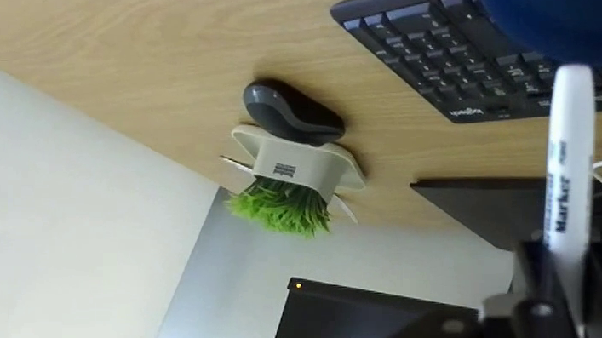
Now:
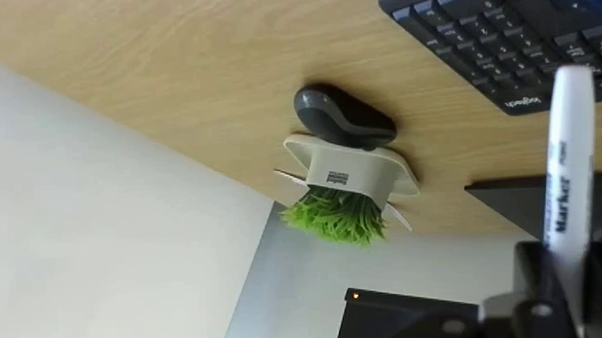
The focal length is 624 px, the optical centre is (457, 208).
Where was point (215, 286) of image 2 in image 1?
[154, 270]
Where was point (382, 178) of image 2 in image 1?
[329, 172]
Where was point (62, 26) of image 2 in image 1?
[3, 5]
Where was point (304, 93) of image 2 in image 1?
[254, 87]
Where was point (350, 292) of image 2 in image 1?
[293, 281]
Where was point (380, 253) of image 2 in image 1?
[323, 244]
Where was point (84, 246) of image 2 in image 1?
[17, 226]
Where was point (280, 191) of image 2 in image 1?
[226, 177]
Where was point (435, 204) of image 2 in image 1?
[381, 199]
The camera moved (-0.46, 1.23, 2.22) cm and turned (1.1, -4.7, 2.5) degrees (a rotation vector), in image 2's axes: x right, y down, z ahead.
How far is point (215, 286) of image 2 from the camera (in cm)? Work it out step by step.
Same point in image 1: (154, 270)
Lens distortion: small
With the camera's turn undone = (154, 270) rotated by (-1.1, 4.7, -2.5) degrees = (217, 291)
Disparity in y = 291 - 286 = 5 px, too small to triangulate
Depth by eye ~ 105.3 cm
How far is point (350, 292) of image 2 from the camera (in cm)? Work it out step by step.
Same point in image 1: (293, 281)
Lens distortion: small
With the camera's turn undone = (293, 281) rotated by (-1.1, 4.7, -2.5) degrees = (350, 298)
Disparity in y = 298 - 292 = 6 px, too small to triangulate
Depth by eye ~ 77.0 cm
